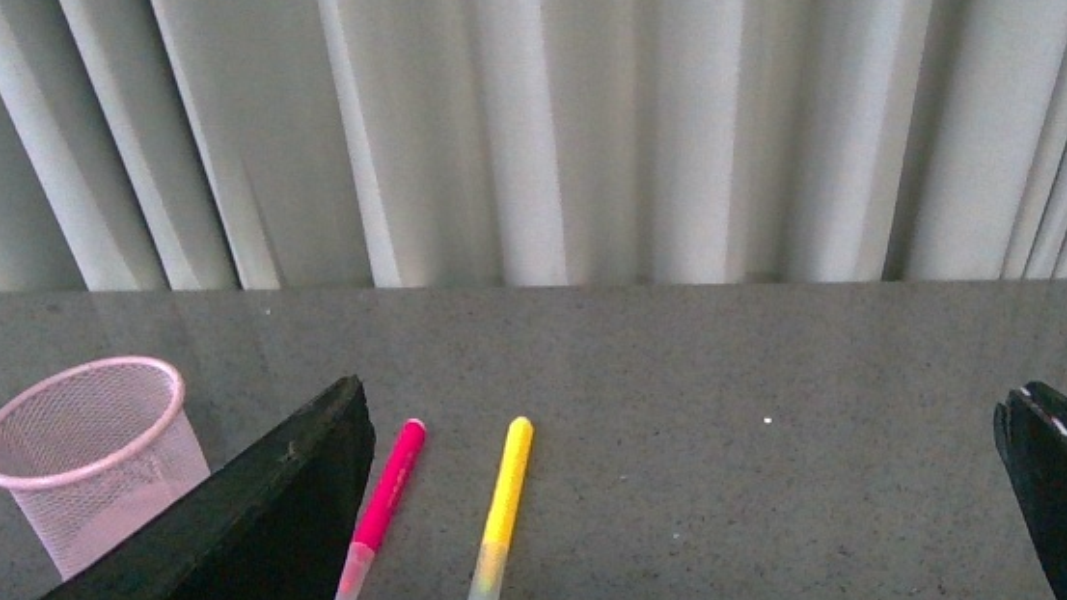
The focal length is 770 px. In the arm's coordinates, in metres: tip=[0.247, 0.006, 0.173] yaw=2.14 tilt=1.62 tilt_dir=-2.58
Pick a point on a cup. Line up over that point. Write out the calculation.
Cup: at (89, 471)
Spot straight below the gripper: below the image
Offset right in the image ≈ -0.249 m
Offset up in the image ≈ 0.178 m
Image right, in the arm's axes = (cos(yaw), sin(yaw)) = (cos(2.14), sin(2.14)) = (-0.539, 0.842)
Image up, in the arm's axes = (-sin(yaw), cos(yaw)) = (-0.842, -0.539)
Move = offset right × image right + offset up × image up = -0.249 × (-0.539, 0.842) + 0.178 × (-0.842, -0.539) = (-0.016, -0.306) m
Target = tip + move = (0.247, 0.006) + (-0.016, -0.306) = (0.231, -0.300) m
Distance to move = √((-0.016)² + (-0.306)²) = 0.306 m
Lined up already (within 0.02 m)? 0.306 ≥ 0.02, so no
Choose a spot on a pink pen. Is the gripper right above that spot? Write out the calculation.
Pink pen: at (383, 500)
Spot straight below the gripper: below the image
Offset right in the image ≈ -0.148 m
Offset up in the image ≈ 0.245 m
Image right, in the arm's axes = (cos(yaw), sin(yaw)) = (cos(2.14), sin(2.14)) = (-0.539, 0.842)
Image up, in the arm's axes = (-sin(yaw), cos(yaw)) = (-0.842, -0.539)
Move = offset right × image right + offset up × image up = -0.148 × (-0.539, 0.842) + 0.245 × (-0.842, -0.539) = (-0.127, -0.257) m
Target = tip + move = (0.247, 0.006) + (-0.127, -0.257) = (0.120, -0.251) m
Distance to move = √((-0.127)² + (-0.257)²) = 0.287 m
Lined up (within 0.02 m)? 0.287 ≥ 0.02, so no
